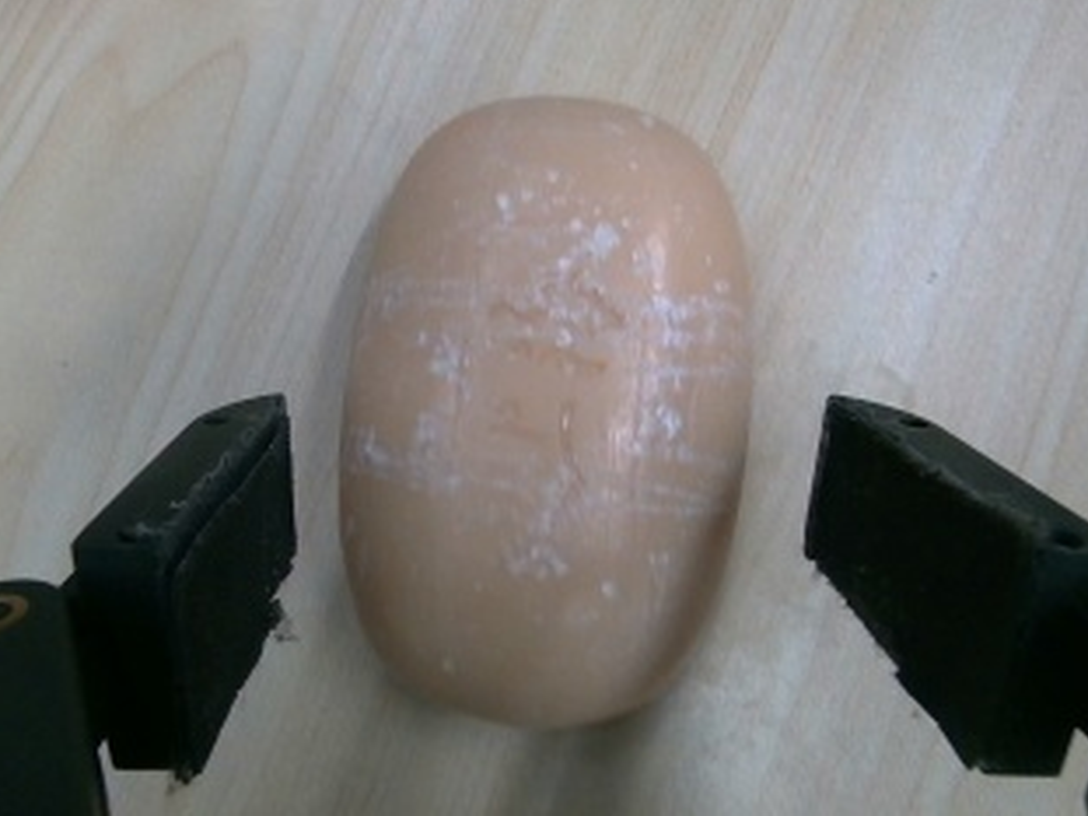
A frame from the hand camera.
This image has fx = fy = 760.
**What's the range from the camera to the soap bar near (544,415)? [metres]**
0.099

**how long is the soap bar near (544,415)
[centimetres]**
8.9

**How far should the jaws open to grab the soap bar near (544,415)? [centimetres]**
5.5

